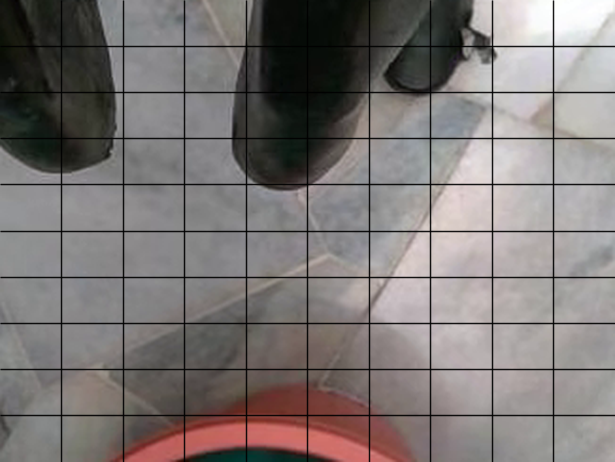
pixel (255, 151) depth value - 9.0 cm
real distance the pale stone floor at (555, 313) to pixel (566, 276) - 3.2 cm
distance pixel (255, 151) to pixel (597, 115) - 60.0 cm
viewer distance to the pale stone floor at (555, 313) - 63.9 cm
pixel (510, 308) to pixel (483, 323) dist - 2.5 cm
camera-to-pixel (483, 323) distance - 64.3 cm
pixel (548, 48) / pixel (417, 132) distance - 12.6 cm
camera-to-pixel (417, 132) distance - 64.4 cm
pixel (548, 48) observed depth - 63.5 cm
